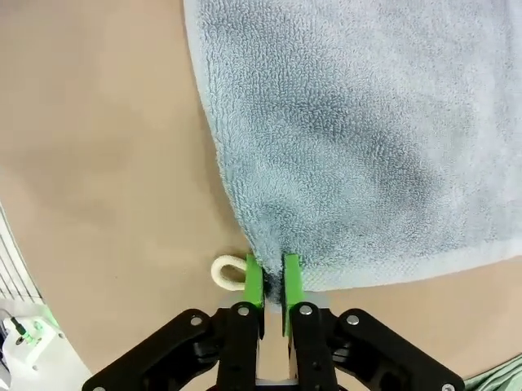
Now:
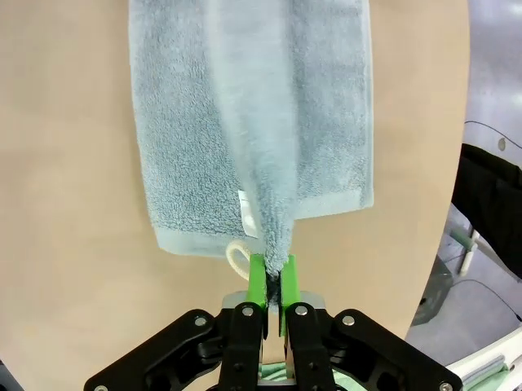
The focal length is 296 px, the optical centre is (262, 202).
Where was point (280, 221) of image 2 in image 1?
moved
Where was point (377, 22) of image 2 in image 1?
out of view
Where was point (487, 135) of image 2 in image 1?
out of view
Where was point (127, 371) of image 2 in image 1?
on the gripper
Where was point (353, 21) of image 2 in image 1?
out of view
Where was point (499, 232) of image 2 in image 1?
out of view
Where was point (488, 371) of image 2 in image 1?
out of view
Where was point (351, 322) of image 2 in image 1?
on the gripper
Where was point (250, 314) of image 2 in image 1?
on the gripper
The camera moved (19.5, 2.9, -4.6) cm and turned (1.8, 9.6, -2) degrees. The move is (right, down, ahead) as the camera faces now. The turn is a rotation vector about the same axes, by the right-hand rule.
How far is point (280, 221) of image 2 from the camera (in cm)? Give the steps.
Match in image 1: it moved, so can't triangulate
Estimated depth ~ 14.6 cm
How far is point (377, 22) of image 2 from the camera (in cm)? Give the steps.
Match in image 1: out of view, so can't triangulate
Estimated depth ~ 19.0 cm
